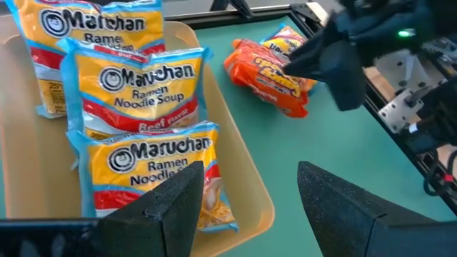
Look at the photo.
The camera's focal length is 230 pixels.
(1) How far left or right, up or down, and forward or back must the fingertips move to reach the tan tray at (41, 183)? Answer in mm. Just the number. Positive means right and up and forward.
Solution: (-181, -60, +81)
